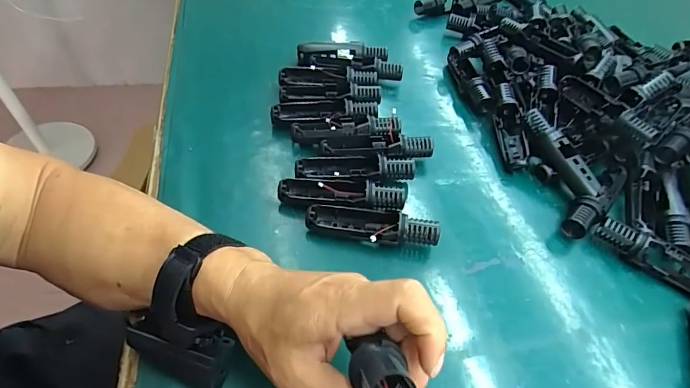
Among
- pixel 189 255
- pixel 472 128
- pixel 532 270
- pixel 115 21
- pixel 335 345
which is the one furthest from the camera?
pixel 115 21

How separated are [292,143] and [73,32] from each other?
152.1 cm

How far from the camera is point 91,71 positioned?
1.603 metres

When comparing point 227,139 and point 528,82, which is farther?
point 528,82

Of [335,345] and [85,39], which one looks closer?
[335,345]

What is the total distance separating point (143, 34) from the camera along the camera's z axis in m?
1.487

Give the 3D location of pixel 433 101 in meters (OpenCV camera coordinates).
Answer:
(0.115, -0.121, 0.533)

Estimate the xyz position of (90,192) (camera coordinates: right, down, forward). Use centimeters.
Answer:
(-19.4, -0.1, 31.1)

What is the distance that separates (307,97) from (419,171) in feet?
0.532

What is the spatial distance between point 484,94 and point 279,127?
0.864 feet

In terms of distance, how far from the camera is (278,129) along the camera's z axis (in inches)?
18.51

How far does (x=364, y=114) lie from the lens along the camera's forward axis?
47.5 cm

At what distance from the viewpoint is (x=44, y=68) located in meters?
1.576

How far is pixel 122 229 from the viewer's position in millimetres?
293

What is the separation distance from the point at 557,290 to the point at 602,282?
0.050 meters

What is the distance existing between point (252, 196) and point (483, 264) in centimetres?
23.5

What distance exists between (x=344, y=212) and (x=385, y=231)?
0.046 m

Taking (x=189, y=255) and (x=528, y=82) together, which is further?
(x=528, y=82)

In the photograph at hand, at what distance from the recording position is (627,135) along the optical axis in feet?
1.542

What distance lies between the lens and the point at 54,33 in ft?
4.983

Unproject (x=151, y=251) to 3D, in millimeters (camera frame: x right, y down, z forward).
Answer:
(-136, 40, 286)

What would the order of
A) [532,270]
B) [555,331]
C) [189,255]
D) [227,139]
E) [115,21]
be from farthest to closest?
[115,21]
[227,139]
[532,270]
[555,331]
[189,255]

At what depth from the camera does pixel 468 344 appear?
0.331 meters
